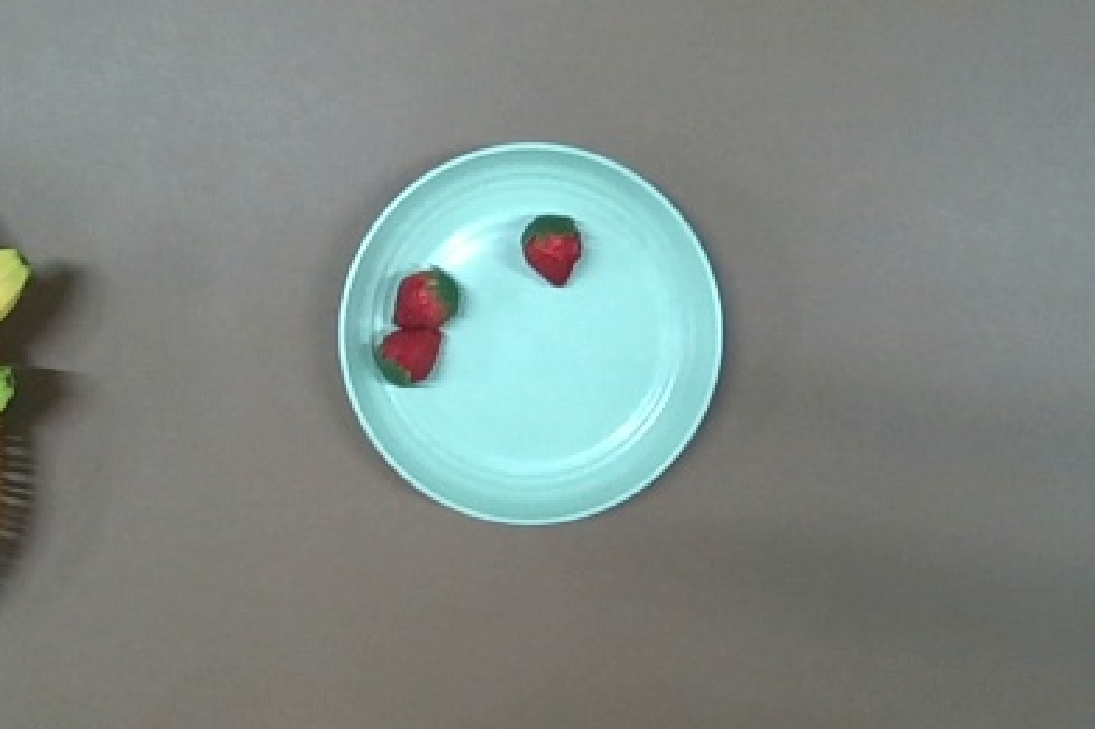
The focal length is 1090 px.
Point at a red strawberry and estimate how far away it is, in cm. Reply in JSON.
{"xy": [548, 241], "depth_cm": 54.6}
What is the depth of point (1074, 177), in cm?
56.1
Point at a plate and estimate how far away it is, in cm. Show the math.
Pixel: (562, 400)
Edges: (339, 333), (722, 333)
Size in pixels = 722 - 339 = 383 px
Real size ~ 19.8 cm
Distance from the camera = focal length * real size / size in pixels = 1090 * 19.8 / 383 = 56.3 cm
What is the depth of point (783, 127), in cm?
56.4
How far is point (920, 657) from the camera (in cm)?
60.3
